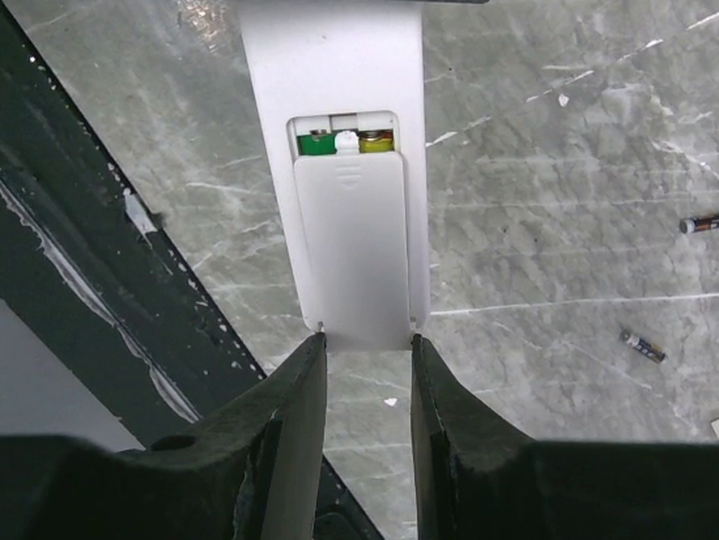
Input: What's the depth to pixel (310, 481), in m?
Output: Pixel (310, 481) sits about 0.110 m away.
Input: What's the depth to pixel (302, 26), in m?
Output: Pixel (302, 26) sits about 0.100 m away.
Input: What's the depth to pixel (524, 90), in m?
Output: Pixel (524, 90) sits about 0.295 m away.
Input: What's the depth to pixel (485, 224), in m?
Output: Pixel (485, 224) sits about 0.332 m away.
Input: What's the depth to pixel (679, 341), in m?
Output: Pixel (679, 341) sits about 0.378 m away.
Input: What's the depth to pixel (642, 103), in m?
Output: Pixel (642, 103) sits about 0.298 m away.
